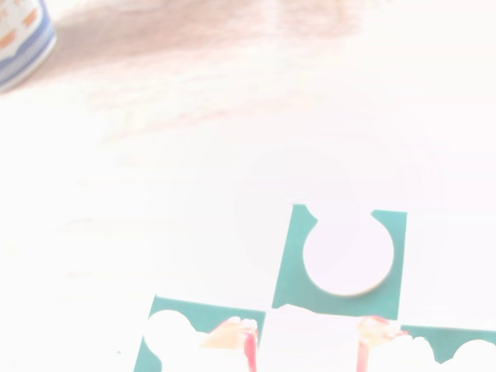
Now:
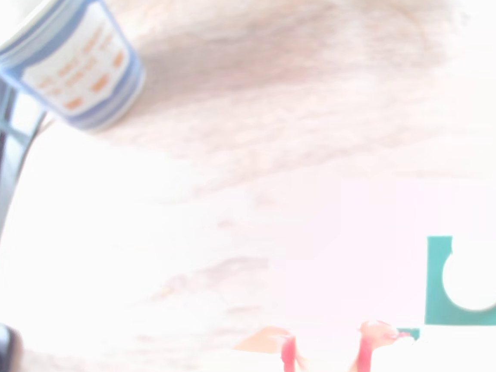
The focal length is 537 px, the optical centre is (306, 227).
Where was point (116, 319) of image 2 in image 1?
out of view
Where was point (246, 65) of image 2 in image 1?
[150, 33]
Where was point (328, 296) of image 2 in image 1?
[171, 265]
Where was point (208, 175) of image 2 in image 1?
[81, 134]
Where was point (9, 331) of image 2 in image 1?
out of view
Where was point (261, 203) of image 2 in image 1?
[124, 162]
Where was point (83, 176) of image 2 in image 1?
out of view
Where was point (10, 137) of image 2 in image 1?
out of view
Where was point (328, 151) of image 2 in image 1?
[206, 113]
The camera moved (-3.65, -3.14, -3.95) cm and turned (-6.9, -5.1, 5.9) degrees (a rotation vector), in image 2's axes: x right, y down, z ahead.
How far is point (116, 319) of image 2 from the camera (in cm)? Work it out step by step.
Match in image 1: out of view, so can't triangulate
Estimated depth ≈ 23.2 cm
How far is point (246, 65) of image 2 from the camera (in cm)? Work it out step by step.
Match in image 1: (150, 33)
Lens distortion: too large to triangulate
Estimated depth ≈ 27.6 cm
